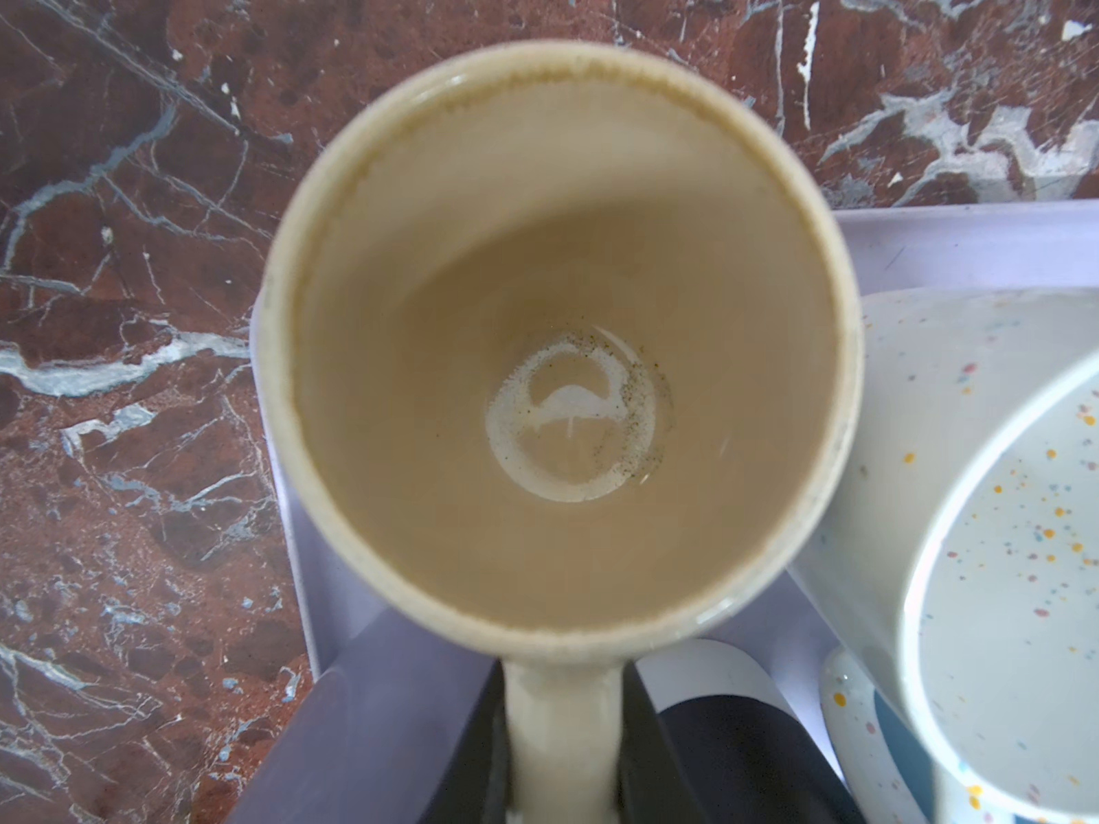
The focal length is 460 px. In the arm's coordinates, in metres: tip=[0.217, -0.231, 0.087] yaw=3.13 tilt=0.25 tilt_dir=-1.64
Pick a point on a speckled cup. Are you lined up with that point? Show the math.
Speckled cup: pixel (1010, 564)
Where the gripper would land: (558, 504)
Gap right in the image ≈ 0.116 m
Gap up in the image ≈ 0.007 m (measured parallel to the ground, though from here the point appears below the landing spot)
Image right, in the arm's axes = (cos(yaw), sin(yaw)) = (cos(3.13), sin(3.13)) = (-1.000, 0.012)
Image up, in the arm's axes = (-sin(yaw), cos(yaw)) = (-0.012, -1.000)
Move = gap right · image right + gap up · image up = 0.116 · (-1.000, 0.012) + 0.007 · (-0.012, -1.000) = (-0.116, -0.006) m
Target = tip + move = (0.217, -0.231) + (-0.116, -0.006) = (0.101, -0.237) m
Length of the move = √((-0.116)² + (-0.006)²) = 0.116 m
Lined up (within 0.02 m)? 0.116 ≥ 0.02, so no
